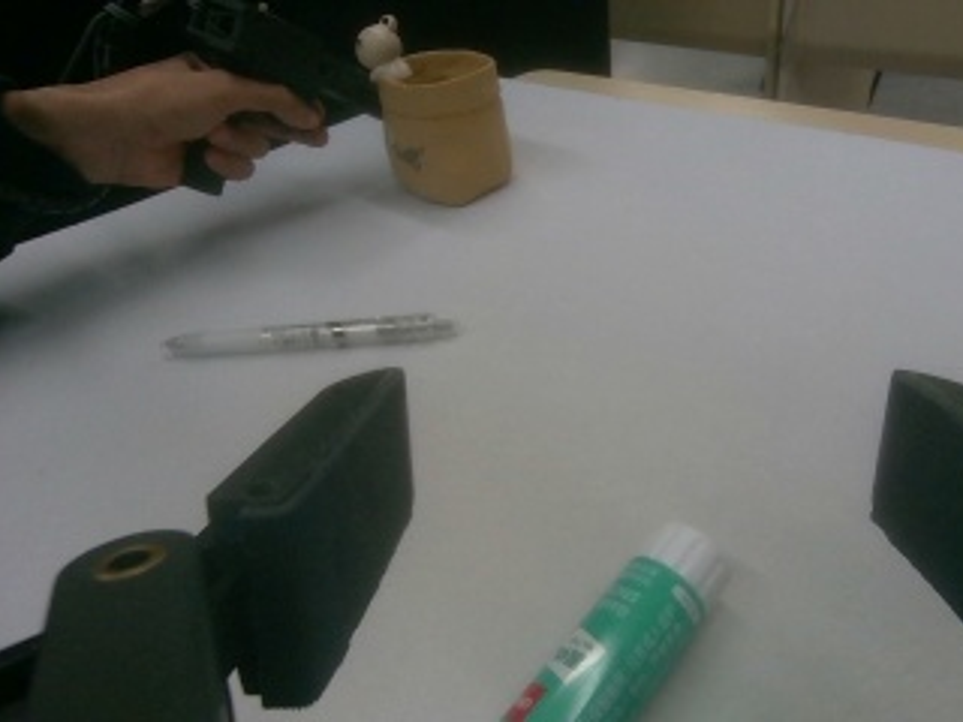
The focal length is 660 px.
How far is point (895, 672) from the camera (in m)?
0.17
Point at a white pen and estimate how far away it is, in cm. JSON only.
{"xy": [413, 326], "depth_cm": 30.7}
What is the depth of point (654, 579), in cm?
16.9
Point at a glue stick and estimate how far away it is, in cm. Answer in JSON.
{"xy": [603, 675], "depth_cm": 15.2}
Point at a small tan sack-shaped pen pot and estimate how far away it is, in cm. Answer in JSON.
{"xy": [443, 109], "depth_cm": 38.3}
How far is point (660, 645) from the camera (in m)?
0.16
